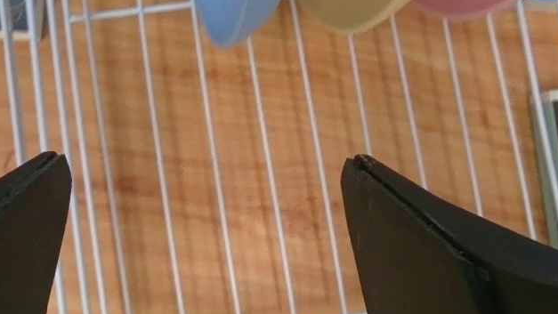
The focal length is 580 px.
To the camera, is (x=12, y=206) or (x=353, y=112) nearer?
(x=12, y=206)

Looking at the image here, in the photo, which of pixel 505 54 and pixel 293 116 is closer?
pixel 293 116

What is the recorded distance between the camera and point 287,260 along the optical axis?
35.7 centimetres

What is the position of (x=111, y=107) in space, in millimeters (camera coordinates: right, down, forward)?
(-102, -30, 337)

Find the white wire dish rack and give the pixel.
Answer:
(230,183)

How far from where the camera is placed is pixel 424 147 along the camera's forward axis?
1.237 feet

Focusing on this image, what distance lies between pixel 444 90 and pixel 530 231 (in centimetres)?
10.4

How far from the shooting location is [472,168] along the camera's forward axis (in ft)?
1.253

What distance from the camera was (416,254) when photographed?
10.3 centimetres

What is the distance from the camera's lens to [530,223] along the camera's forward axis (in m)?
0.389

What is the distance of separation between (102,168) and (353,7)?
6.76 inches

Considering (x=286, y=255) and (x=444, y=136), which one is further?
(x=444, y=136)

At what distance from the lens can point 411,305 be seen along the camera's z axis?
0.350 feet

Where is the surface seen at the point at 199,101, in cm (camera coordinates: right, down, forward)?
(-4.9, -3.4, 34.8)

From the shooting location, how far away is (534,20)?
1.297 ft

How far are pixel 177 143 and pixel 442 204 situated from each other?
0.251 meters

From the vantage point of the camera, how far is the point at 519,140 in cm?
39.0

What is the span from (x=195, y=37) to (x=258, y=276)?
5.88 inches
